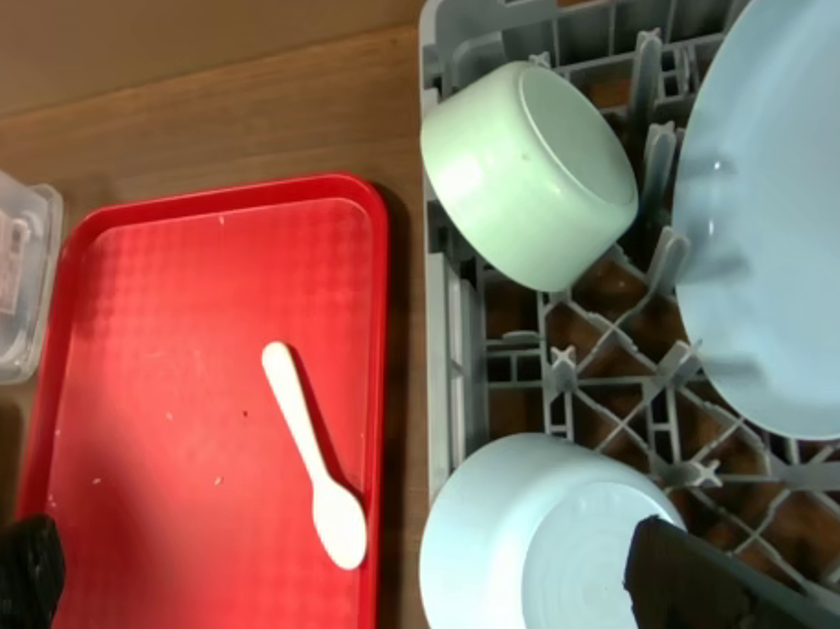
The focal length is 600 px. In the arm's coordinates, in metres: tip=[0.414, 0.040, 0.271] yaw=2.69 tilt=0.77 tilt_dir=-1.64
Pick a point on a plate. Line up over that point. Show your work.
Plate: at (809, 217)
Going straight down, the gripper lands at: (476, 514)
Offset right in the image ≈ 0.140 m
Offset up in the image ≈ 0.120 m
Image right, in the arm's axes = (cos(yaw), sin(yaw)) = (cos(2.69), sin(2.69)) = (-0.900, 0.436)
Image up, in the arm's axes = (-sin(yaw), cos(yaw)) = (-0.436, -0.900)
Move = offset right × image right + offset up × image up = 0.140 × (-0.900, 0.436) + 0.120 × (-0.436, -0.900) = (-0.178, -0.047) m
Target = tip + move = (0.414, 0.040) + (-0.178, -0.047) = (0.236, -0.007) m
Length of the move = √((-0.178)² + (-0.047)²) = 0.184 m
Lined up to begin with (within 0.02 m)? 0.184 ≥ 0.02, so no
